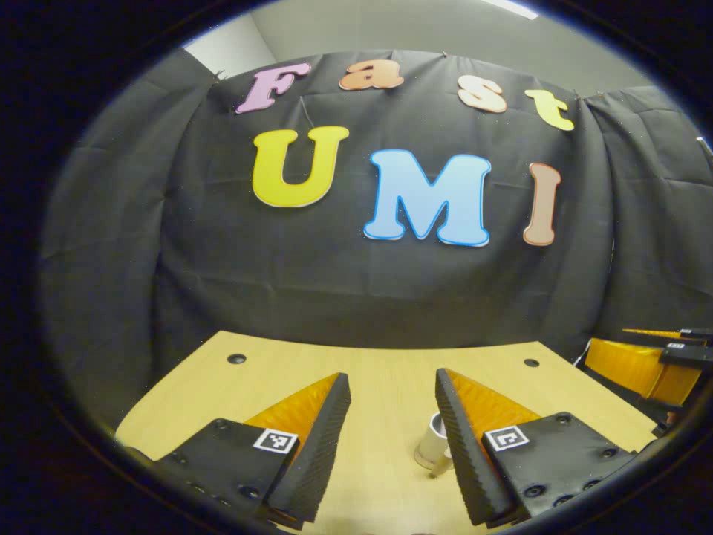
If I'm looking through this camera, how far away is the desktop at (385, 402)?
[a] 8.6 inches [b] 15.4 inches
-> [b]
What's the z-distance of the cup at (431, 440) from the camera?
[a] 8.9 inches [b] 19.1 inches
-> [a]
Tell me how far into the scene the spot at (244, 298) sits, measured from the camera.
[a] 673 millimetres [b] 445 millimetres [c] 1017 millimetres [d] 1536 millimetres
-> [a]
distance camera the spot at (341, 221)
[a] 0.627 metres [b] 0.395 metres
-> [a]
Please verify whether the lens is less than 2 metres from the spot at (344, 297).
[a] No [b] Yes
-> [b]
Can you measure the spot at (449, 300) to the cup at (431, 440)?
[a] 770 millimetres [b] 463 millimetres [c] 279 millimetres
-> [b]
